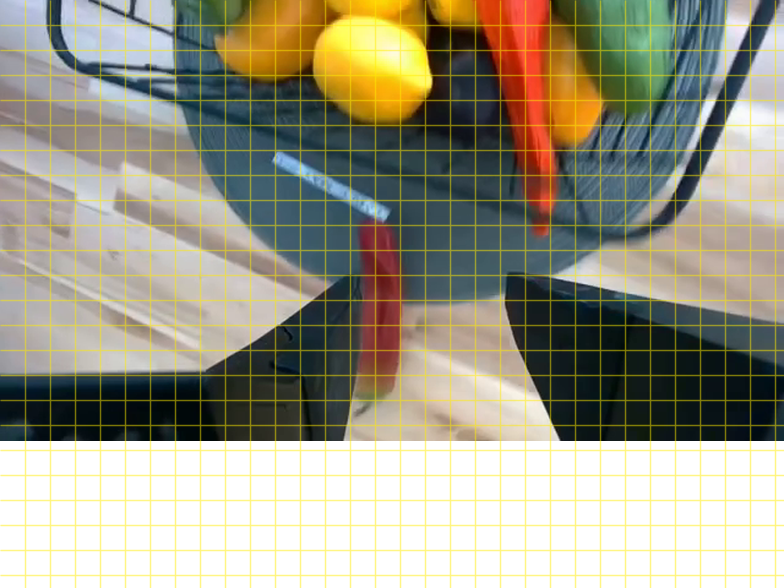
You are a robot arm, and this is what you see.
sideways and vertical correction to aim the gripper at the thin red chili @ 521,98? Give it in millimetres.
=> 49 mm to the right / 44 mm up
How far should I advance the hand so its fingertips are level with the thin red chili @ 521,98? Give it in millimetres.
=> 108 mm
